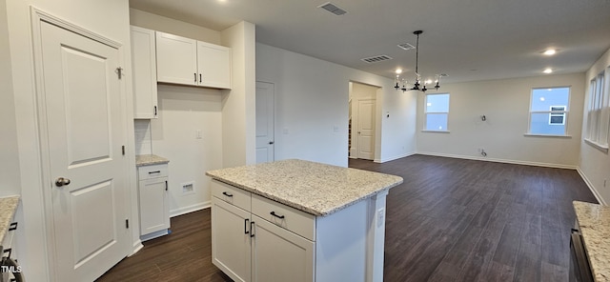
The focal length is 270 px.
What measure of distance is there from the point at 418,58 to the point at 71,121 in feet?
17.9

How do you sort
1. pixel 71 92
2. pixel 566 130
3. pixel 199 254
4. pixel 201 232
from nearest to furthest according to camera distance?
pixel 71 92 < pixel 199 254 < pixel 201 232 < pixel 566 130

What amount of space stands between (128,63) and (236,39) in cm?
148

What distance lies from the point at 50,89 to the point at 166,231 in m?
1.87

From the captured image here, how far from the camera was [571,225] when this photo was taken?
3.39 metres

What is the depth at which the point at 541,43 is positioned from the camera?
13.9ft

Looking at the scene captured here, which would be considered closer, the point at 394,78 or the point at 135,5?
the point at 135,5

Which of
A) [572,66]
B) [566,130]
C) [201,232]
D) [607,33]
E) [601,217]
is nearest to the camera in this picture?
[601,217]

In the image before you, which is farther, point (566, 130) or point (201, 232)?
point (566, 130)

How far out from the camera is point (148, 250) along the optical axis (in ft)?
8.83

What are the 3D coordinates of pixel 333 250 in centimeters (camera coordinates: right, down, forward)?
(17, 64, 156)

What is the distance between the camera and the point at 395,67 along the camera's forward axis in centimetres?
628

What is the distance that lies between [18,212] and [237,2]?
2.57 meters

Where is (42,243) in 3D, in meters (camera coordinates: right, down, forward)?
(-1.79, 0.70, 1.81)

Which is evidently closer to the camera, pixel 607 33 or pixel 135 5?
pixel 135 5

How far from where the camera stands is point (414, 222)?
3.46 m

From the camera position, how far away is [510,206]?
4.12 meters

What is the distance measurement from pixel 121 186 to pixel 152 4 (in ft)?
6.69

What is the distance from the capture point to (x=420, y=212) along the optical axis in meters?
3.80

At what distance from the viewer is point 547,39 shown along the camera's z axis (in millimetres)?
4035

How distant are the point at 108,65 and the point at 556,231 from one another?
16.9ft

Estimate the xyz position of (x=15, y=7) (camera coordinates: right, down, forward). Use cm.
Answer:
(-178, -82, 163)

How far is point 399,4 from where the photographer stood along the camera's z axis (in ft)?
9.54
